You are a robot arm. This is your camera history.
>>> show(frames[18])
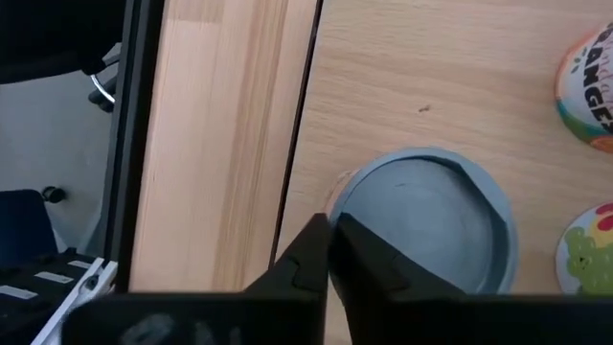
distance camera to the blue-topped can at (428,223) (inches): 4.5
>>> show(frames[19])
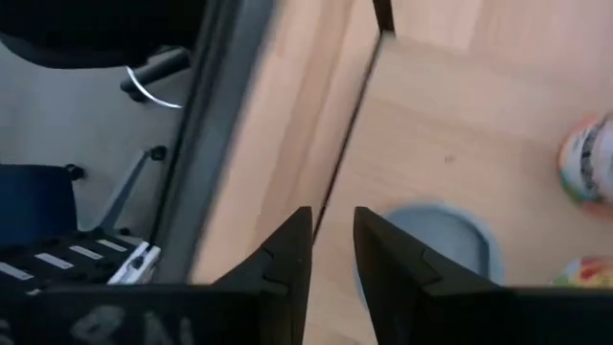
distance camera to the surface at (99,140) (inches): 47.7
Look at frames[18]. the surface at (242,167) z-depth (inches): 8.8
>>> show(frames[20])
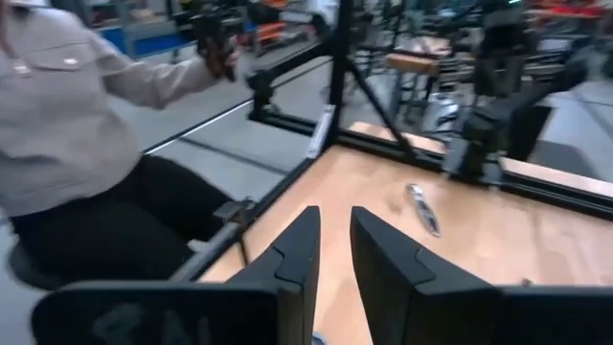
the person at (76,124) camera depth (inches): 27.7
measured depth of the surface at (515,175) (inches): 29.2
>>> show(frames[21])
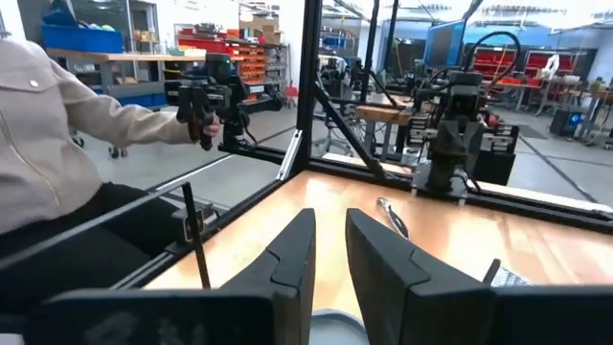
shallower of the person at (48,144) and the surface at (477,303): surface at (477,303)
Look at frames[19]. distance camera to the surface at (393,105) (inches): 7.7
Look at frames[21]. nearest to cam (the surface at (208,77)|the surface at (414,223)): surface at (414,223)
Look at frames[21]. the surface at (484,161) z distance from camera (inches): 82.6
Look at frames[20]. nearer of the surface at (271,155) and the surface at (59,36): surface at (59,36)
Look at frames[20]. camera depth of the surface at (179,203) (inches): 32.6
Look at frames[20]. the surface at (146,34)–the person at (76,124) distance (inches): 113.4
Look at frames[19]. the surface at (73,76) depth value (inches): 48.7
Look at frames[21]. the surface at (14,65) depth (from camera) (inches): 26.2
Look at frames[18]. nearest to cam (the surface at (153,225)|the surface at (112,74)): surface at (153,225)
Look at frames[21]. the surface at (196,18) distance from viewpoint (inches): 178.0
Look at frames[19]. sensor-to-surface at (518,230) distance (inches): 7.1
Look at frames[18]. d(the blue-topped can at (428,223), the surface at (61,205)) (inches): 57.9
